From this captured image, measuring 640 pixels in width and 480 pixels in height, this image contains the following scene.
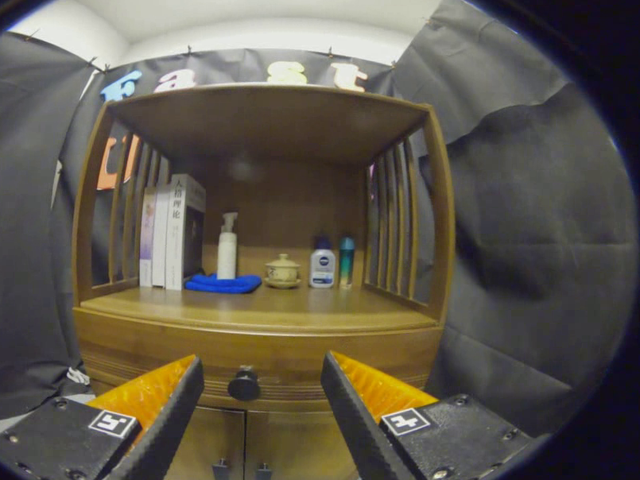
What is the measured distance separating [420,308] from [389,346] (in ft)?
0.387

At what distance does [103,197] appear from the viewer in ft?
2.655

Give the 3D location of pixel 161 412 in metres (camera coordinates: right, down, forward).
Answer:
(-0.055, 0.075, 0.061)

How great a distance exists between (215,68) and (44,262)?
1445 mm

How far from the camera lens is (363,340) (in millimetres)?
305

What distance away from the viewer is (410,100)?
1.122 m

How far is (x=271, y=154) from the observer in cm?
62.9

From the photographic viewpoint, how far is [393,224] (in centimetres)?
56.9

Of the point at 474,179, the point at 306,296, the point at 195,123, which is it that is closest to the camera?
the point at 195,123

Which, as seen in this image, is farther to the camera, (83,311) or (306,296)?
(306,296)

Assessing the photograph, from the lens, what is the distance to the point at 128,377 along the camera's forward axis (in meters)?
0.233

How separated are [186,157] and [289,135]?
30.0cm

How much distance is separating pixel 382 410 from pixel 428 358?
1.025 ft

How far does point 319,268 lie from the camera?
2.210ft

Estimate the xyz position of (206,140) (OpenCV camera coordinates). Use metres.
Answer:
(-0.244, -0.268, 0.500)

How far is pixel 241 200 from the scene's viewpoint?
67.5cm

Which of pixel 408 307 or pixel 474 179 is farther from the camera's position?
pixel 474 179

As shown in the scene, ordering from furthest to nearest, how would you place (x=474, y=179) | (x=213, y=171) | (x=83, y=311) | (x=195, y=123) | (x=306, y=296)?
(x=474, y=179) → (x=213, y=171) → (x=306, y=296) → (x=195, y=123) → (x=83, y=311)

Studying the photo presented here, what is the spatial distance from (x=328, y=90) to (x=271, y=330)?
0.413 metres

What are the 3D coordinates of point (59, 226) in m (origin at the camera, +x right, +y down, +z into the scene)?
(-1.156, -0.107, 0.697)

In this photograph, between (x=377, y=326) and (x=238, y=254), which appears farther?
(x=238, y=254)

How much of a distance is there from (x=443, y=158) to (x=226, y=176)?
1.826ft

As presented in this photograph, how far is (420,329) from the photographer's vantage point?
1.077ft
